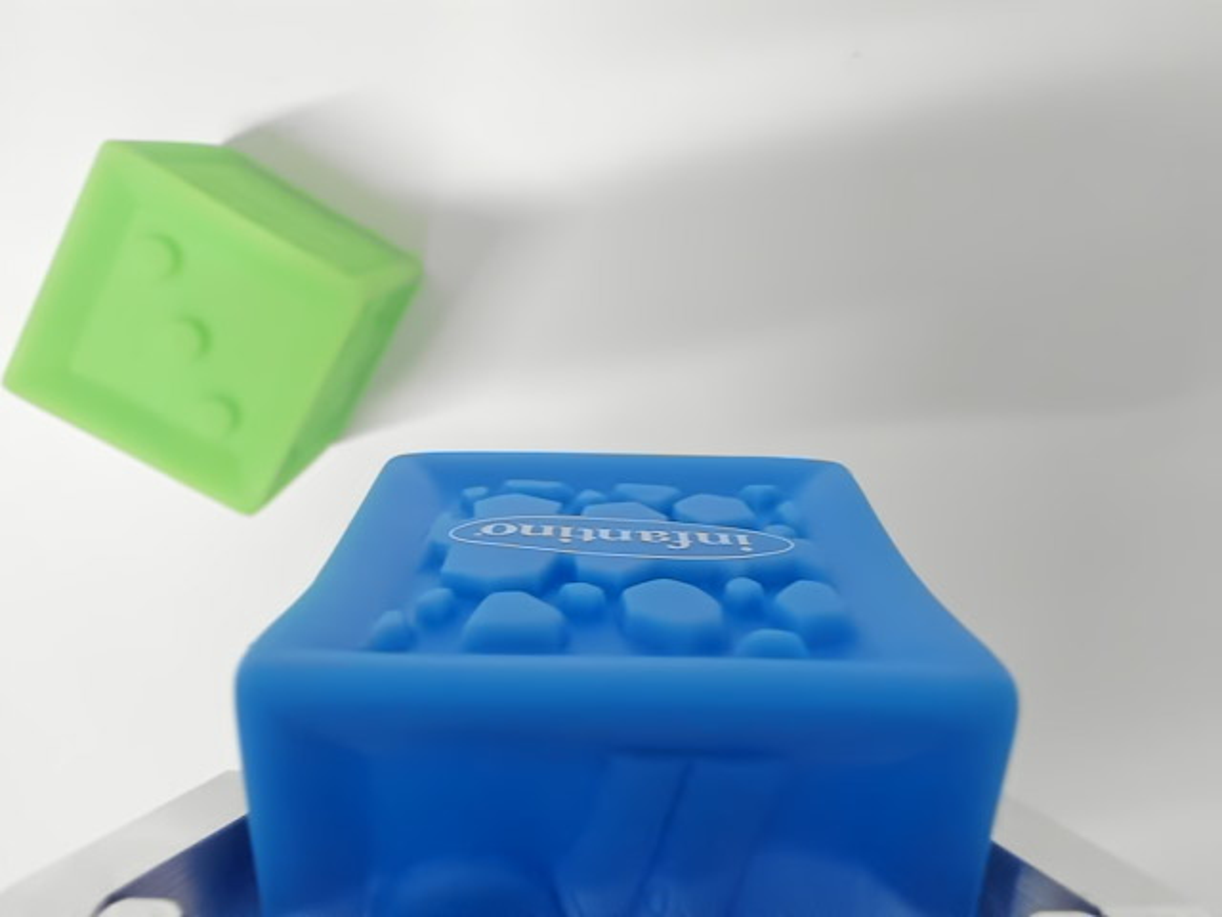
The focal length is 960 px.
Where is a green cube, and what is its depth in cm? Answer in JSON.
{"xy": [214, 319], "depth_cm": 18.7}
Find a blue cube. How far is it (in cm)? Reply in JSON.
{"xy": [569, 686], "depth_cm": 7.1}
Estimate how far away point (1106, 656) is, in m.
0.260
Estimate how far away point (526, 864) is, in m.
0.075
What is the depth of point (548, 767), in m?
0.072
